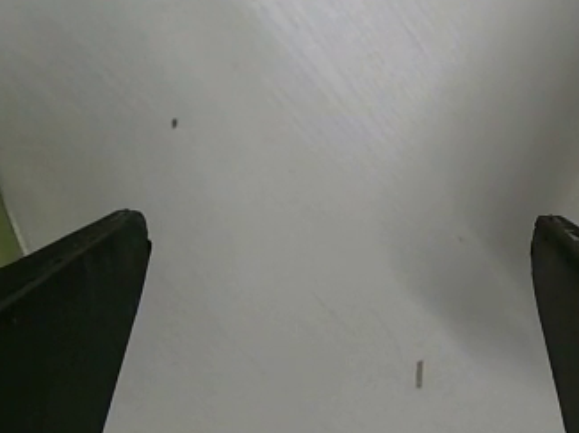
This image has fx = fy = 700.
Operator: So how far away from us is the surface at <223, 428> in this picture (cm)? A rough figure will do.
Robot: 35
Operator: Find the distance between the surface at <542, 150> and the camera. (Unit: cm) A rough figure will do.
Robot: 35
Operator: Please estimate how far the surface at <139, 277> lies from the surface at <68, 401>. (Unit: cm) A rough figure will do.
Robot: 4
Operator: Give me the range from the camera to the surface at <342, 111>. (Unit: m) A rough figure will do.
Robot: 0.32
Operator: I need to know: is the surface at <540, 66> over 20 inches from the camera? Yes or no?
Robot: no
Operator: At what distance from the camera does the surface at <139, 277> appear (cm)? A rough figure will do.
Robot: 15
